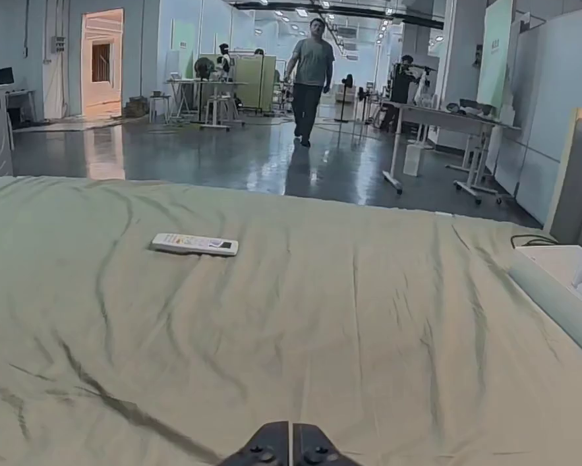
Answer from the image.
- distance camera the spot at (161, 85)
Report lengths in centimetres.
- Estimated at 642 cm.
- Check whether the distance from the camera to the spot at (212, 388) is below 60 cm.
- Yes.
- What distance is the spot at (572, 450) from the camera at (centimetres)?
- Estimated at 29 cm.
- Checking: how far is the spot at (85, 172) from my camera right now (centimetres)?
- It's 334 cm away.
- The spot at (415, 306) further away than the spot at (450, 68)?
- No.
